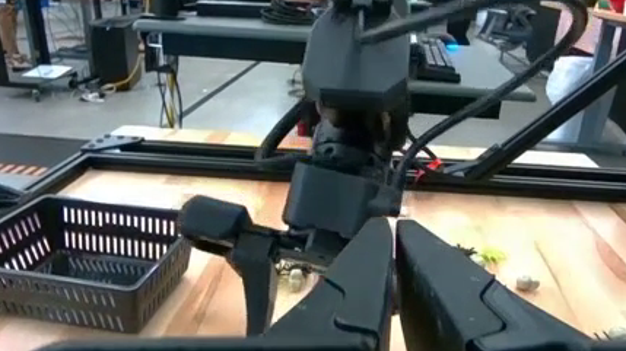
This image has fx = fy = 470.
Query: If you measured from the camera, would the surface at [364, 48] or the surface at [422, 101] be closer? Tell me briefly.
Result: The closer one is the surface at [364, 48].
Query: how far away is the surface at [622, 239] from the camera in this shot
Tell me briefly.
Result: The camera is 19.3 inches from the surface at [622, 239].
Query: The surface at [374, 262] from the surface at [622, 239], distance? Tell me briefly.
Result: Estimated: 20.8 inches.
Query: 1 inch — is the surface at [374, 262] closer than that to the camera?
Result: no
